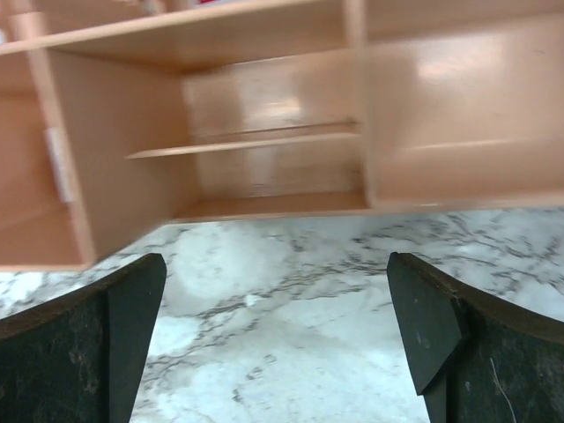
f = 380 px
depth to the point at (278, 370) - 8.4 inches
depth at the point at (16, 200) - 6.4 inches
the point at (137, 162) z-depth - 5.5 inches
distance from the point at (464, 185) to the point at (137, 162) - 5.1 inches
